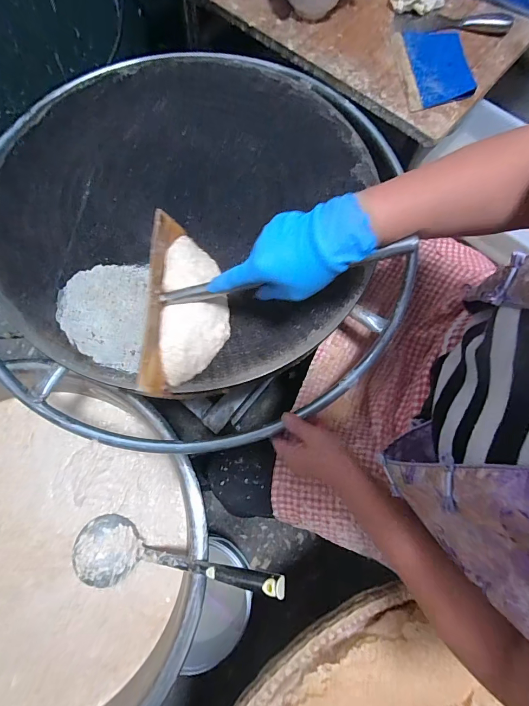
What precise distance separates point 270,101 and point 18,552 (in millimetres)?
874

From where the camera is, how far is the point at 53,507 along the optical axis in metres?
0.62

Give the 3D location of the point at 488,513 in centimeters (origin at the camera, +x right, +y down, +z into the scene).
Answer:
(14.3, 10.2, 22.4)

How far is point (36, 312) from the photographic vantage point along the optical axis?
0.46 metres

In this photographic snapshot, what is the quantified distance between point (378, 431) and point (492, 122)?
84.2 cm

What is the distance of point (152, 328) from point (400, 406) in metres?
0.36

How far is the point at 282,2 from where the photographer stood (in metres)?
0.70

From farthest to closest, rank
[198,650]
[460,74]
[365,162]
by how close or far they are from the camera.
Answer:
[198,650] > [460,74] > [365,162]

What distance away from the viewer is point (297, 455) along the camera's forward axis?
0.44 meters

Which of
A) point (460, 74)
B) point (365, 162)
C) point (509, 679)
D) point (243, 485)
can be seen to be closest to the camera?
point (509, 679)

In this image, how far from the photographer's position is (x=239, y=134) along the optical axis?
56.8 centimetres

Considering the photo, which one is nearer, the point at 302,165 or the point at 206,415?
the point at 302,165

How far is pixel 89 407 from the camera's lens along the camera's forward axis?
669 mm

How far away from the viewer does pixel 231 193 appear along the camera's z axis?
1.788ft

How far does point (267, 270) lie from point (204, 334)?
13.6cm

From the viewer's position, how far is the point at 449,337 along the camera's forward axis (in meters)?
0.45

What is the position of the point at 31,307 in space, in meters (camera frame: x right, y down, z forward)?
(-0.309, -0.061, 0.466)

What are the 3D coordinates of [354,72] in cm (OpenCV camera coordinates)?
(16.4, -51.3, 64.4)

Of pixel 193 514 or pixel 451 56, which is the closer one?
pixel 193 514

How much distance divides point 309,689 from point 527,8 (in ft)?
4.08

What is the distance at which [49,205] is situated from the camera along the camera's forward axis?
20.81 inches

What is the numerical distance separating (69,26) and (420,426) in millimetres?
1159
